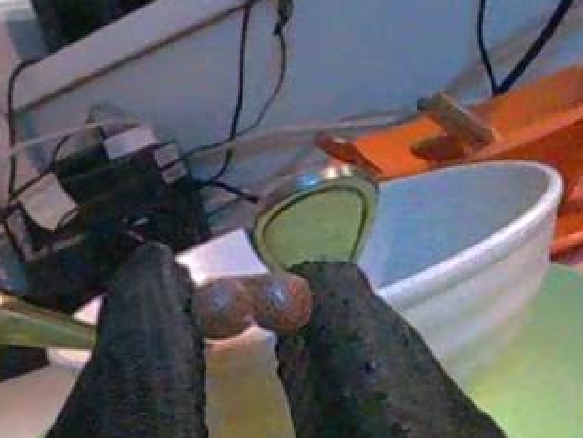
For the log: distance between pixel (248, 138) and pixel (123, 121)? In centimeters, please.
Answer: 15.3 cm
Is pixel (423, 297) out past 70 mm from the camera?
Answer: yes
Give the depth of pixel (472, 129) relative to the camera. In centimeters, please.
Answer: 35.4 cm
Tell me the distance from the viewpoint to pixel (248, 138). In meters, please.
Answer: 0.728 m
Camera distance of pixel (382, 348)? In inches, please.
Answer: 3.0 in
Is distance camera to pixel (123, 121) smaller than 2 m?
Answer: yes
